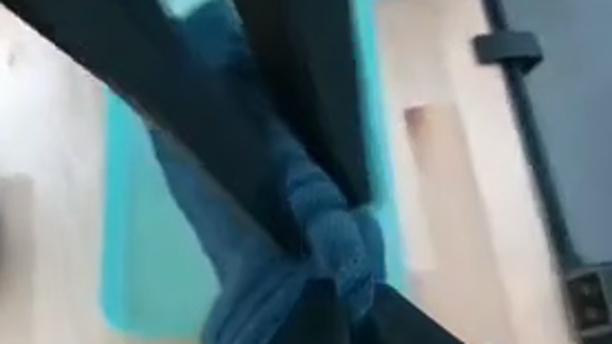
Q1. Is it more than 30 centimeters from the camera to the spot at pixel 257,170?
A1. nope

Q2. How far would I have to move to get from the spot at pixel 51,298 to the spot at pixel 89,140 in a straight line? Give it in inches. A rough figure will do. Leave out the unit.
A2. 5

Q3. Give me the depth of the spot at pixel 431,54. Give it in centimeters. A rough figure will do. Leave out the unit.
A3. 60

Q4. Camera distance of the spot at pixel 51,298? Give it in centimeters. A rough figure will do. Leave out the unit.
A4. 46

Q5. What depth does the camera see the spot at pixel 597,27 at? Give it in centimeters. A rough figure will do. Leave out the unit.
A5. 174

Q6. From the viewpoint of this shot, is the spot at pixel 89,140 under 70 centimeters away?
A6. yep

